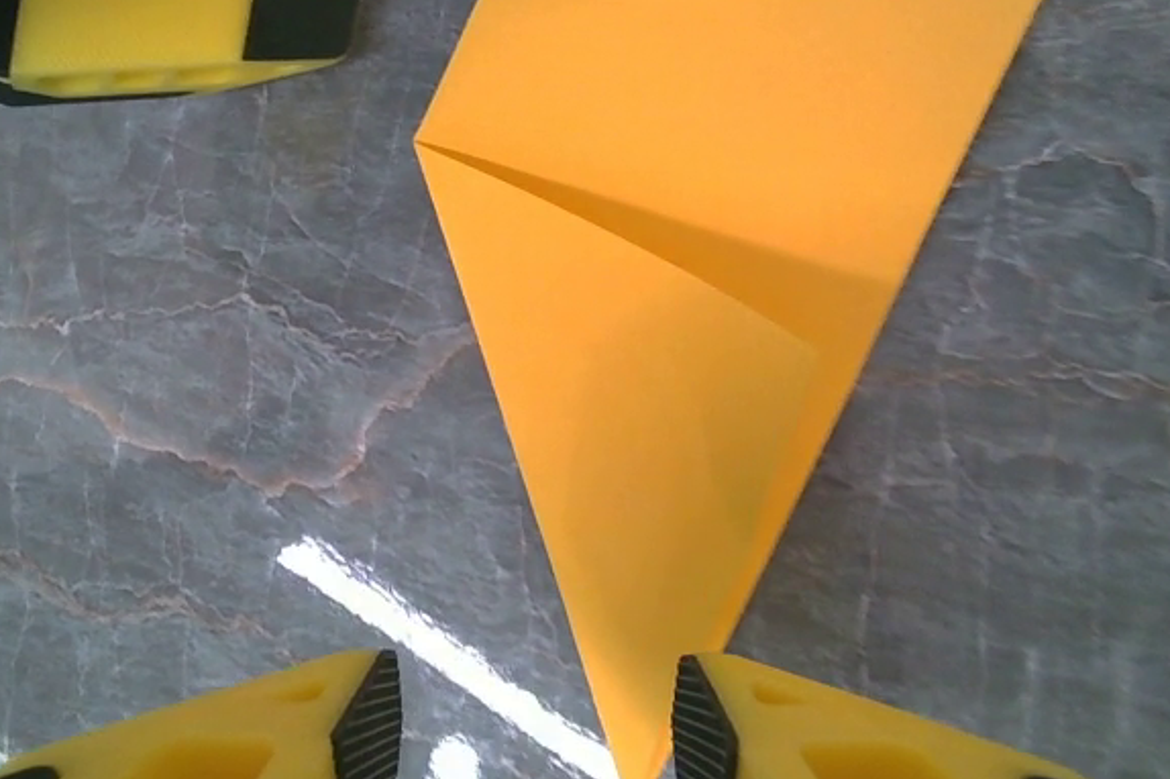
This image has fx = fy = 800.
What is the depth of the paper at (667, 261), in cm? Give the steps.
Actual span: about 9.7 cm
Edges: (417, 139), (866, 358)
Span in pixels = sqrt((866 - 417)^2 + (358 - 139)^2) = 500 px
Distance from the camera = focal length * actual span / span in pixels = 800 * 9.7 / 500 = 15.5 cm
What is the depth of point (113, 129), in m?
0.185
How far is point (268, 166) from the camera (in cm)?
17.4
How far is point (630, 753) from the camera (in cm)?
14.5
